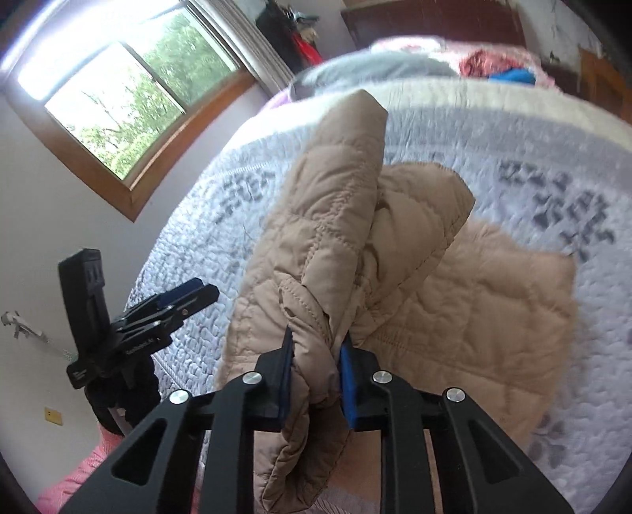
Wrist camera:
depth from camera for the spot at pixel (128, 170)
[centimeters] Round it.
105 centimeters
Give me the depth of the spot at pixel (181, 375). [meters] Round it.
0.34 meters
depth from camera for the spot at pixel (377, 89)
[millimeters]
501 millimeters
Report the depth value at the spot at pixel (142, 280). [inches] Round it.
23 inches
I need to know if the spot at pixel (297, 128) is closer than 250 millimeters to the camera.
No
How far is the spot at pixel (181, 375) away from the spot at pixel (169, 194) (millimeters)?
1289 millimeters
